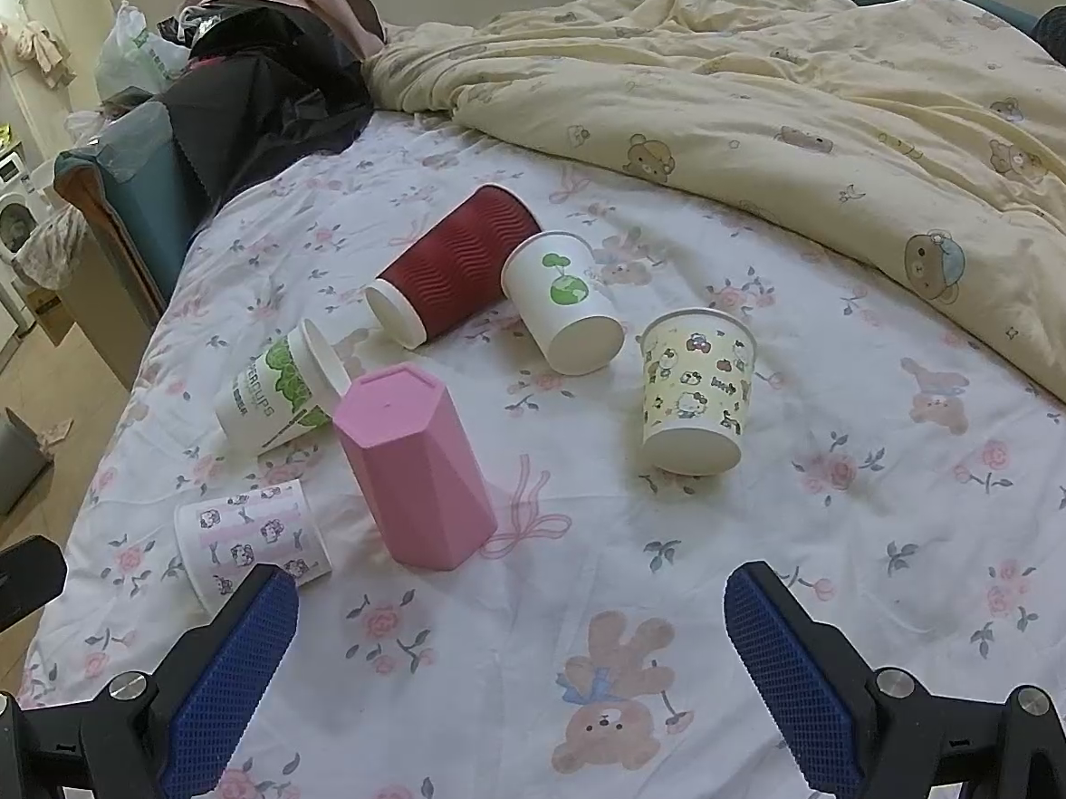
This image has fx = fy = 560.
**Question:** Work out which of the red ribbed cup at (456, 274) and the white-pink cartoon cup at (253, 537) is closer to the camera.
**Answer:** the white-pink cartoon cup

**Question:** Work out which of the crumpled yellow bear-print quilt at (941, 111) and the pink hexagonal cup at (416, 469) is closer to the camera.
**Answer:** the pink hexagonal cup

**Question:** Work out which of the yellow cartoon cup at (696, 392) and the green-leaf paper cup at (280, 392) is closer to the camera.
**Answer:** the yellow cartoon cup

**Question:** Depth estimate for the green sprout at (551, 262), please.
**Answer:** 35.8 cm

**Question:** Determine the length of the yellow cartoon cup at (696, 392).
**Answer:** 9.0 cm

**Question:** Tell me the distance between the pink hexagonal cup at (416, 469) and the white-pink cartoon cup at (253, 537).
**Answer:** 9.6 cm

